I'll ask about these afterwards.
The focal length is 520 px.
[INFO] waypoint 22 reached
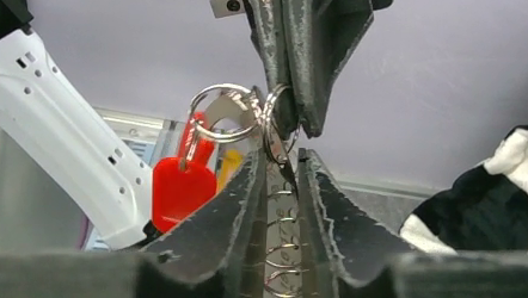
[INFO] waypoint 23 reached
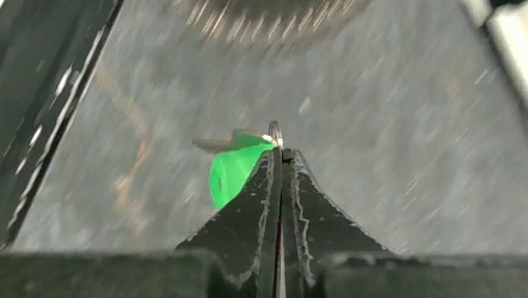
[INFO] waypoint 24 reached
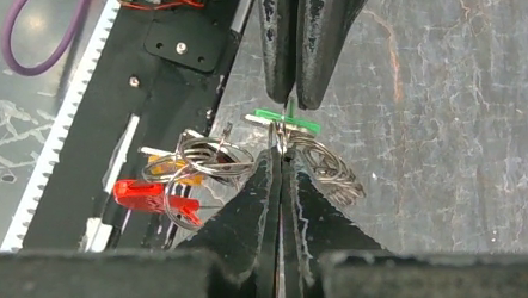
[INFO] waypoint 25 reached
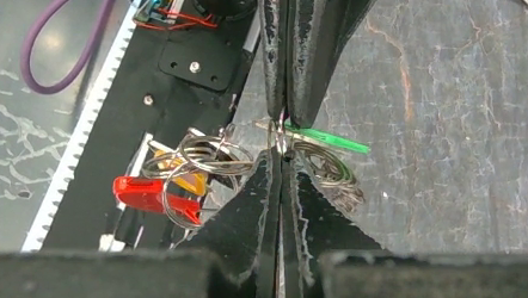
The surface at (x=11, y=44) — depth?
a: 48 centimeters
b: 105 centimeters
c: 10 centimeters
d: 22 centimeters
a
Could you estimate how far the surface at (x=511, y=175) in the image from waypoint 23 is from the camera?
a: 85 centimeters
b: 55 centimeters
b
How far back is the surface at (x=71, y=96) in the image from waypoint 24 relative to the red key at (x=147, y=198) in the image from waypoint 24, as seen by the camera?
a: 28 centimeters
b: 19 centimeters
a
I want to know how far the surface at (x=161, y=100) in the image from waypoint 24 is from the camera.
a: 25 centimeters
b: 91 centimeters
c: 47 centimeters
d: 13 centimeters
c
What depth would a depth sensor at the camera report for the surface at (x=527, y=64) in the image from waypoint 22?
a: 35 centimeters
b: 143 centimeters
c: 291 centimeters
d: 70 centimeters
d
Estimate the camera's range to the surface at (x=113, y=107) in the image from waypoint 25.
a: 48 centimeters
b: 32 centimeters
a
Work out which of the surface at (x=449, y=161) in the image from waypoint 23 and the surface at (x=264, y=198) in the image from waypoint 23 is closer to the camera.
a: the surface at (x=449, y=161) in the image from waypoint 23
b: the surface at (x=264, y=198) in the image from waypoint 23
b
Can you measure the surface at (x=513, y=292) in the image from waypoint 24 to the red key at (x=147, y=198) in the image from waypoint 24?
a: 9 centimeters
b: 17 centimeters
b
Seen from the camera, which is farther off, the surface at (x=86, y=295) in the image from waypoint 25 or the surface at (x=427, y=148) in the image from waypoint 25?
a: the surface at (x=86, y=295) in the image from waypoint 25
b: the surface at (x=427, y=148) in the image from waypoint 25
b
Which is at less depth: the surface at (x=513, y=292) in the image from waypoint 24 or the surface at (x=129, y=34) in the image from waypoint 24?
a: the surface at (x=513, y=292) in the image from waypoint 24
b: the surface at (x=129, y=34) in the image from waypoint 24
a
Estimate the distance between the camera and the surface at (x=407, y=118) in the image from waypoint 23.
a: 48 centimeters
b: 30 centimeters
a
